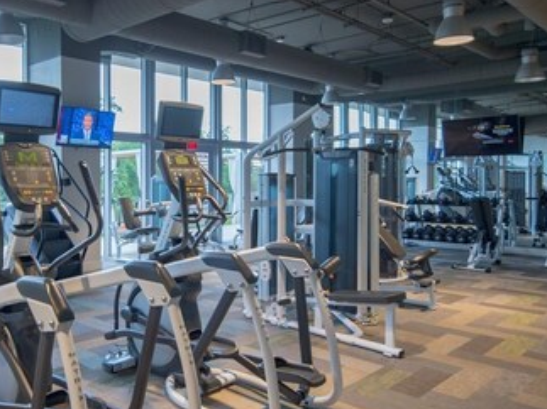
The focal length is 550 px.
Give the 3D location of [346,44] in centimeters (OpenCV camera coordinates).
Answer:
(131, -301, 1066)

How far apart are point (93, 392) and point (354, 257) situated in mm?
2740

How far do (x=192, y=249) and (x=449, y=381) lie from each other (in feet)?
6.35

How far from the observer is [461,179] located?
1175cm

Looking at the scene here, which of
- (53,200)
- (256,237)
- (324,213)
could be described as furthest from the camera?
(256,237)

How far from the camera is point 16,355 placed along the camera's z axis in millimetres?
2563

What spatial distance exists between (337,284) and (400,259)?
2.64 ft

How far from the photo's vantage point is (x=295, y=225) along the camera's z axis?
5.73 metres

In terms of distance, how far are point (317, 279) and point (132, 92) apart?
687 cm

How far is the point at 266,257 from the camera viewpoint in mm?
3060

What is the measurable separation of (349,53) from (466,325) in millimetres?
7256

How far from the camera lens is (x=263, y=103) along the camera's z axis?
12.2 m

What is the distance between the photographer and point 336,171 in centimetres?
530

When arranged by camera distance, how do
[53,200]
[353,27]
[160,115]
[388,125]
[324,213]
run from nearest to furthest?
1. [53,200]
2. [160,115]
3. [324,213]
4. [353,27]
5. [388,125]

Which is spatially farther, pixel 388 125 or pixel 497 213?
pixel 388 125

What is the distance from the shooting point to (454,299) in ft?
21.7

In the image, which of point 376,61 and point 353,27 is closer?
point 353,27

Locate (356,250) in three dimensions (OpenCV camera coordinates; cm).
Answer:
(72, 42, 521)

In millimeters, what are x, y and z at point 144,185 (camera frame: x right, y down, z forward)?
(-2204, -333, 9162)

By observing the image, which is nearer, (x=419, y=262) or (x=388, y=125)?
(x=419, y=262)

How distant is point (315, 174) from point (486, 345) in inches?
79.7

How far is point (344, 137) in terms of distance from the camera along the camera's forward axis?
20.2ft

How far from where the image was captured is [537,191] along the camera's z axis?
1174cm
